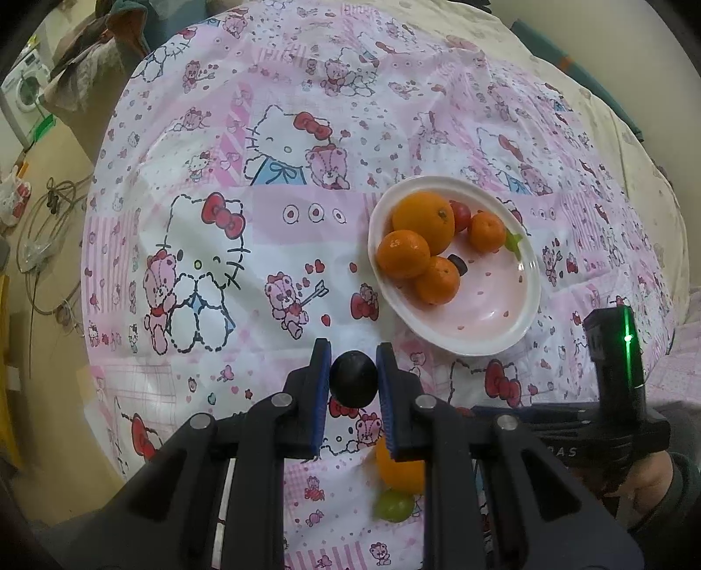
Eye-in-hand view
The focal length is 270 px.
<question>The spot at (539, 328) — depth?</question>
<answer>~24.7cm.</answer>
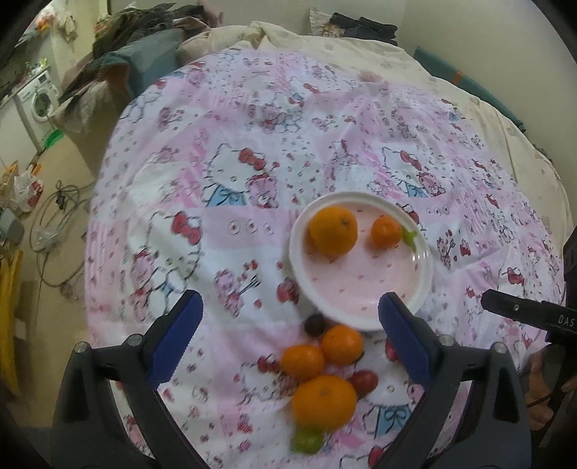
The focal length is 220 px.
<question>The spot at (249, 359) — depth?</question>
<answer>~20.1cm.</answer>
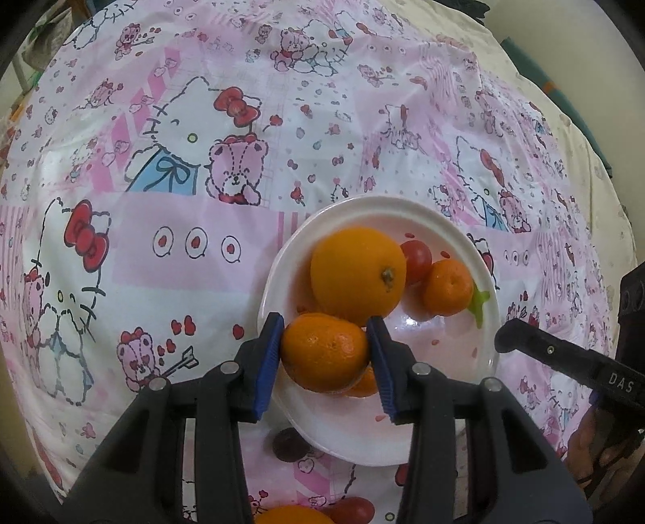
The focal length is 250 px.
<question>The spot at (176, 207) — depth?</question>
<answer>~13.6cm.</answer>
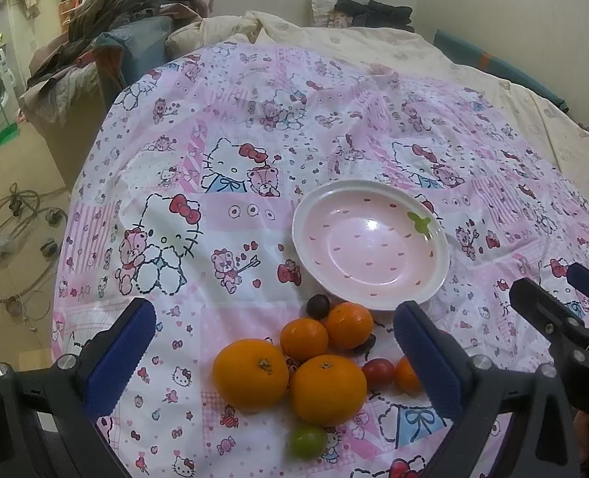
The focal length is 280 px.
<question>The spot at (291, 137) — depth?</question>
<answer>~46.5cm.</answer>
